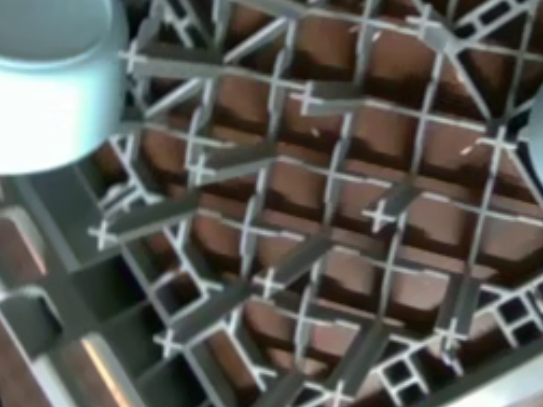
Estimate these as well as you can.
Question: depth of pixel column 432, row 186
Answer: 34.0 centimeters

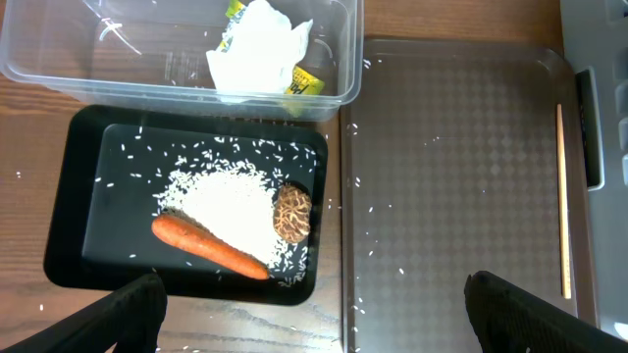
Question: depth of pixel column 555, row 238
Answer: 38.6 centimeters

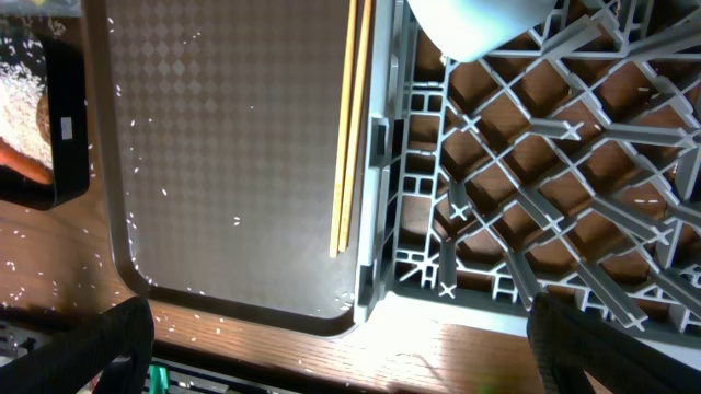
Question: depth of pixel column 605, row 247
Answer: 28.0 centimeters

